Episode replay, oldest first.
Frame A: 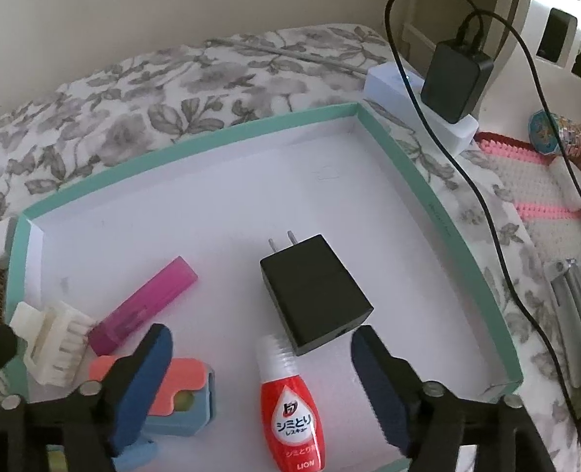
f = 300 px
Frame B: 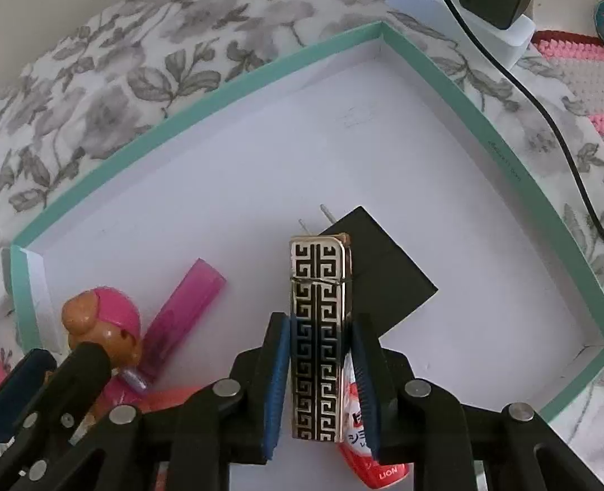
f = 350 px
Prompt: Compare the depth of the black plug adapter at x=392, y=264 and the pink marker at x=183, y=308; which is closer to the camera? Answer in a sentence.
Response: The black plug adapter is closer to the camera.

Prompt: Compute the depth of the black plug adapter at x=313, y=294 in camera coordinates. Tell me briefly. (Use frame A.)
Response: Close to 14.4 cm.

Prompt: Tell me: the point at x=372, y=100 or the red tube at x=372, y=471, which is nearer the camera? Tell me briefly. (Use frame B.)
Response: Should be the red tube at x=372, y=471.

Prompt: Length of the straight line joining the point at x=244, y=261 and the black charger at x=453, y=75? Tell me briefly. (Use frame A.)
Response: Around 21.6 cm, point to point.

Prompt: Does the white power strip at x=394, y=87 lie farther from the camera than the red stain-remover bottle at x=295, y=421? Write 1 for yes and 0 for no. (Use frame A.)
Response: 1

